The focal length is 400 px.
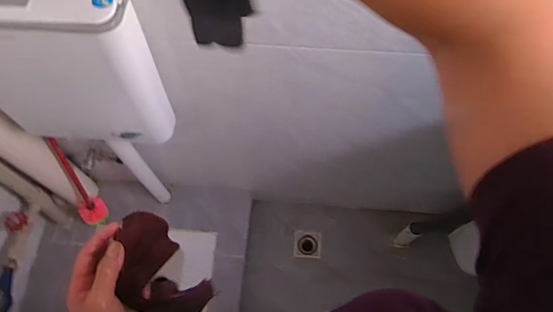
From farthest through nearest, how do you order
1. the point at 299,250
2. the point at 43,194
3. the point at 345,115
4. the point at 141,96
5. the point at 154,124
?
the point at 299,250
the point at 43,194
the point at 345,115
the point at 154,124
the point at 141,96

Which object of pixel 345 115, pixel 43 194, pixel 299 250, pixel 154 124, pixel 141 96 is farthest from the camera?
pixel 299 250

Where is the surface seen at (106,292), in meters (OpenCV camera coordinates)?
(-0.174, 0.140, 0.411)

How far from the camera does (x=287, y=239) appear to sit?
1.680 metres

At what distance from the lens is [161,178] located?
5.066 ft

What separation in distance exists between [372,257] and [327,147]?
705mm

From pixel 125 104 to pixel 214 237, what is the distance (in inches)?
32.36

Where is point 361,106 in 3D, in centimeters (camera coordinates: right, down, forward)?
(20.2, -11.8, 95.8)

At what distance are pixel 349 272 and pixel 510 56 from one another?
155.0cm

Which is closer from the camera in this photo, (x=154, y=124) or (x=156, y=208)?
(x=154, y=124)

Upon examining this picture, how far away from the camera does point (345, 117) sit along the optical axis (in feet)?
3.362

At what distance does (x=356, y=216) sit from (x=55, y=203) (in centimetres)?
115.3

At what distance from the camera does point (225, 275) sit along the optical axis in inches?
58.59

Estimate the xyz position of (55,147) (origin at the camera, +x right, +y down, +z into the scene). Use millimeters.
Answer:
(-677, -26, 1231)

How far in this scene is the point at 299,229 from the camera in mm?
1678

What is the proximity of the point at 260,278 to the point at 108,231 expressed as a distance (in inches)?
51.17

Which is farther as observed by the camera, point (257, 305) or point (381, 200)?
point (257, 305)

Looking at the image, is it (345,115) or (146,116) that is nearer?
(146,116)

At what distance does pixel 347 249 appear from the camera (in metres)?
1.677

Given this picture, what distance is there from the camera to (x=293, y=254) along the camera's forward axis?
167.5 centimetres

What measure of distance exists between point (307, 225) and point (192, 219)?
0.475 m

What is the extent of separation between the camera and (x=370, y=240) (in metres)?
1.679

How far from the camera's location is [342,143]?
115.7 cm
